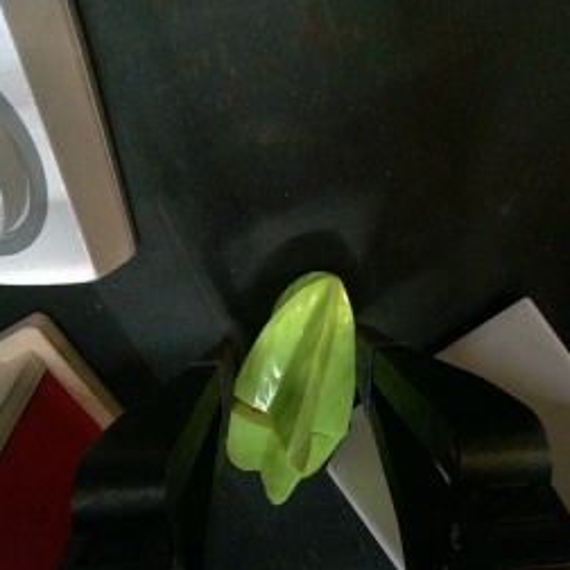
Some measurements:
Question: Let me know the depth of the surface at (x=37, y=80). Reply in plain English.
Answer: The surface at (x=37, y=80) is at a depth of 0.083 meters.

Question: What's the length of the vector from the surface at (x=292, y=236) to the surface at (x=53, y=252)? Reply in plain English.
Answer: In the real scene, the surface at (x=292, y=236) and the surface at (x=53, y=252) are separated by 0.079 meters, point to point.

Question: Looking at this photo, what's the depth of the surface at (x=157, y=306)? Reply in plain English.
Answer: The distance from the camera to the surface at (x=157, y=306) comes out to 0.151 meters.

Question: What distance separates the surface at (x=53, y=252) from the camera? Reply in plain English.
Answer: The scene depth at the surface at (x=53, y=252) is 0.104 meters.

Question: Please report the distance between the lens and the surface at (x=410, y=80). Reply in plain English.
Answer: The surface at (x=410, y=80) is at a depth of 0.113 meters.

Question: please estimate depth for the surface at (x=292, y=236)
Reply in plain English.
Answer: In this image, the depth of the surface at (x=292, y=236) is roughly 0.138 meters.

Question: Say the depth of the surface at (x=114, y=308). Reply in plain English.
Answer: The estimated depth of the surface at (x=114, y=308) from the camera is 0.151 meters.

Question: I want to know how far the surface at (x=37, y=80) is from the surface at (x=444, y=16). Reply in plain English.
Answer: The surface at (x=444, y=16) lies at a distance from the surface at (x=37, y=80) of about 0.111 meters.

